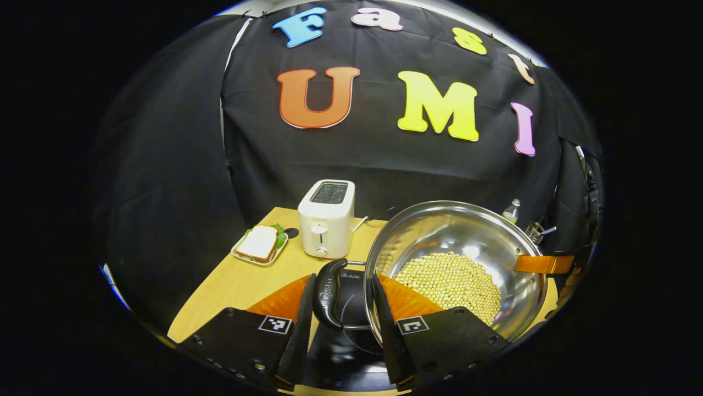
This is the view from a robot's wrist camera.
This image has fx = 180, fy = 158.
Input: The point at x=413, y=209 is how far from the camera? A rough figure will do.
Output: Around 21 centimetres.
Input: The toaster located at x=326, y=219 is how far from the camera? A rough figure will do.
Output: Around 37 centimetres.
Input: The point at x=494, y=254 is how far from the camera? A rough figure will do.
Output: Around 19 centimetres.
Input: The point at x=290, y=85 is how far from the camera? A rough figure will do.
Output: Around 54 centimetres.
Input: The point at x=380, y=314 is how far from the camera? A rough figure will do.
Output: Around 8 centimetres.
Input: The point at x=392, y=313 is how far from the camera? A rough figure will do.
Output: Around 8 centimetres.
